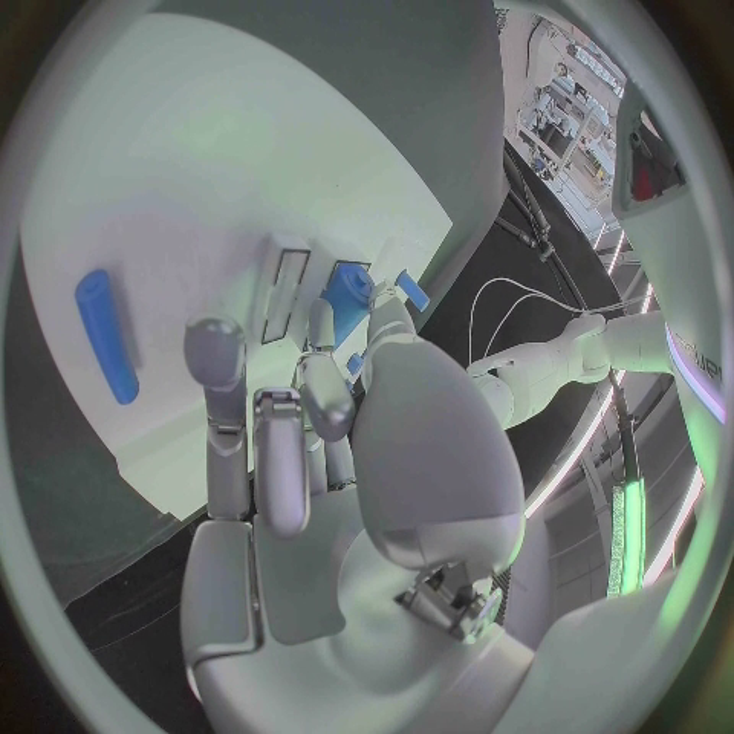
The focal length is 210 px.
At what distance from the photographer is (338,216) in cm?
11.2

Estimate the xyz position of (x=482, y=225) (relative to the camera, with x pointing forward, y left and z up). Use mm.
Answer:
(427, -316, 288)

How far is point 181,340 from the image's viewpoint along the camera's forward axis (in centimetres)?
8.1

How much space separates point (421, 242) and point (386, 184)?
0.118m

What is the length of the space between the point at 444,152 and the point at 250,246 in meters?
0.173

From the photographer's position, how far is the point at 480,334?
26.10 inches

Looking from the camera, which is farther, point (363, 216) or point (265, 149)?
point (363, 216)

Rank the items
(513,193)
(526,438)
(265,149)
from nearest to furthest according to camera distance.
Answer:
(265,149) → (513,193) → (526,438)

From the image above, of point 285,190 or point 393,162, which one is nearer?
point 285,190

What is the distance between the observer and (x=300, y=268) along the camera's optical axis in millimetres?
107

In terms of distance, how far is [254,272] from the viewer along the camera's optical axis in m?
0.095

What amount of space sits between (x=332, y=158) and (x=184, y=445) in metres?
0.192

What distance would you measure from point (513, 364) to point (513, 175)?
0.508m

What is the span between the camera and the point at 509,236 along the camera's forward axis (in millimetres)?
532

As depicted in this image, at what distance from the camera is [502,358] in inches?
12.25

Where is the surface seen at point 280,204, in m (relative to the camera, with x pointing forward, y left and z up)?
(0.081, 0.037, 0.060)

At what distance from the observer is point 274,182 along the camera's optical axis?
71mm

